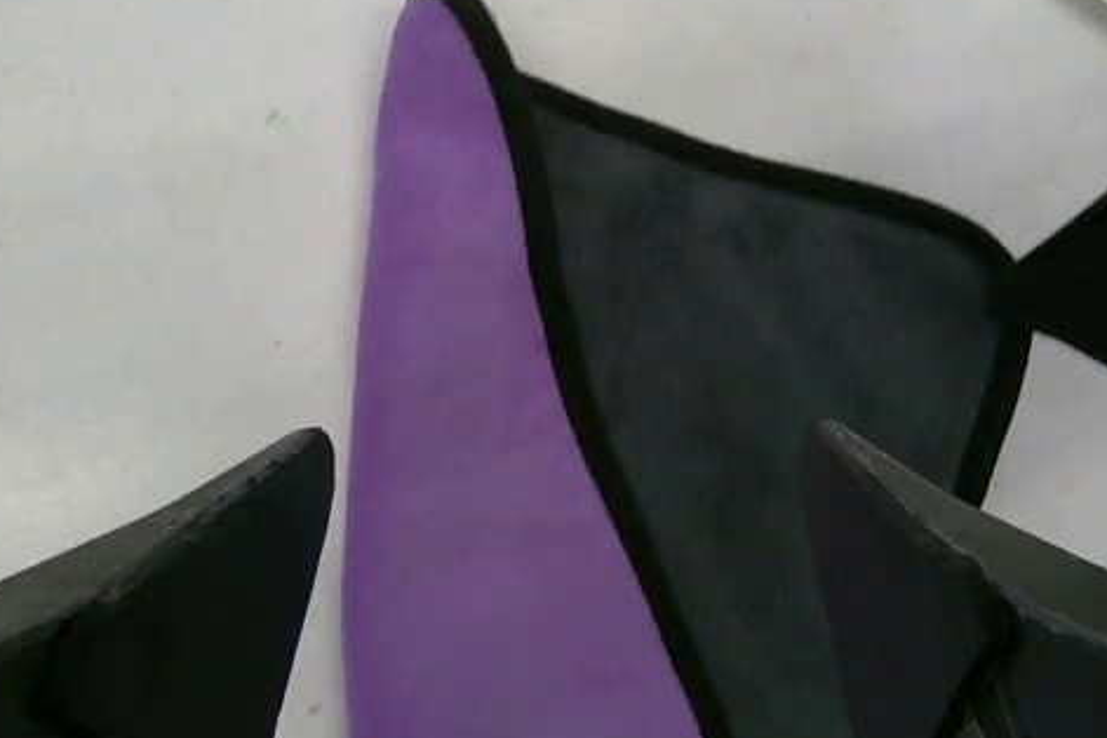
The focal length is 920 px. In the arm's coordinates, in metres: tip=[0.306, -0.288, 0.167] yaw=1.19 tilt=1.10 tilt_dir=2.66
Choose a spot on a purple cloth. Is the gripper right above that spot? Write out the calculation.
Purple cloth: pixel (522, 718)
Spot straight below the gripper: (492, 483)
Error right in the picture ≈ 0.011 m
Error up in the picture ≈ -0.071 m
Picture right, in the arm's axes = (cos(yaw), sin(yaw)) = (cos(1.19), sin(1.19)) = (0.372, 0.928)
Picture up, in the arm's axes = (-sin(yaw), cos(yaw)) = (-0.928, 0.372)
Move = error right × picture right + error up × picture up = 0.011 × (0.372, 0.928) + (-0.071) × (-0.928, 0.372) = (0.070, -0.016) m
New position = tip + move = (0.306, -0.288) + (0.070, -0.016) = (0.376, -0.304) m
Length of the move = √(0.070² + (-0.016)²) = 0.072 m
Lined up (within 0.02 m)? 0.072 ≥ 0.02, so no
